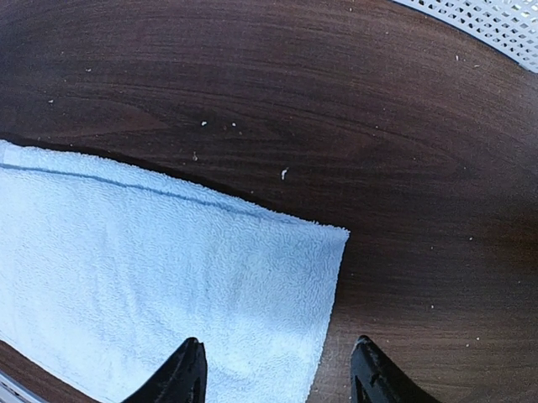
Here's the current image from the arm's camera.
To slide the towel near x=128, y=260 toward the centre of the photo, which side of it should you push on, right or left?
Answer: Left.
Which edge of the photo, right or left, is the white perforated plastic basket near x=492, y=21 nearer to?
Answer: Right.
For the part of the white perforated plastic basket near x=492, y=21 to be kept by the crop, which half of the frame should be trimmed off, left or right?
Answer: Left.
